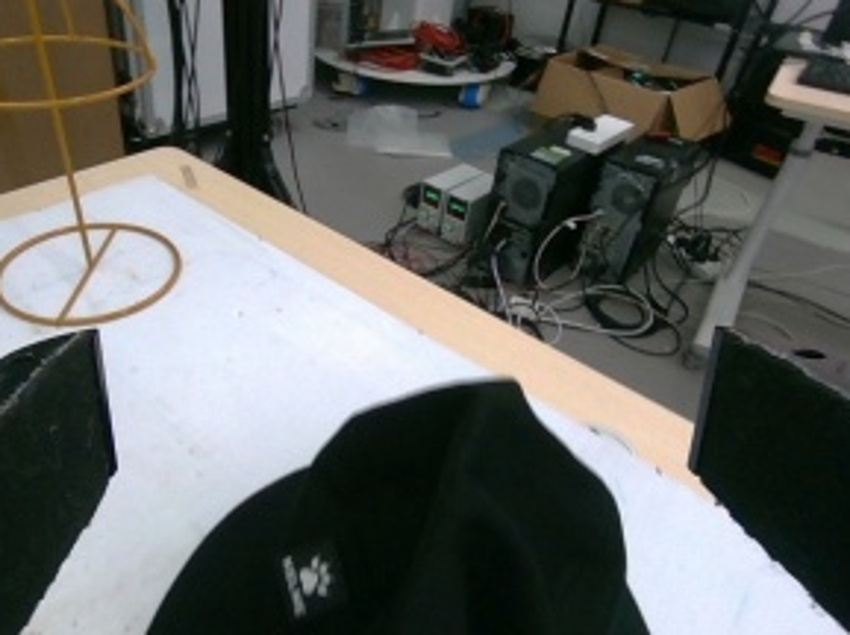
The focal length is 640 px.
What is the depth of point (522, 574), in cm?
20.6
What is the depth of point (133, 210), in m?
0.661
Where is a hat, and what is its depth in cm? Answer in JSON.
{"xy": [422, 562], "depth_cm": 20.0}
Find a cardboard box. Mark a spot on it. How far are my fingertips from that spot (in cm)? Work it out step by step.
Where the fingertips would meet: at (383, 365), depth ≈ 11.2 cm
Cardboard box: at (604, 80), depth ≈ 238.3 cm
Forward = object depth − fingertip depth = 238.3 − 11.2 = 227.1 cm
Right of the fingertips ≈ 100.9 cm
Down from the fingertips ≈ -93.3 cm
Distance = √(forward² + right² + down²) = √(227.1² + 100.9² + (-93.3)²) = 265.4 cm
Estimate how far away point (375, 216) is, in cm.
206.5
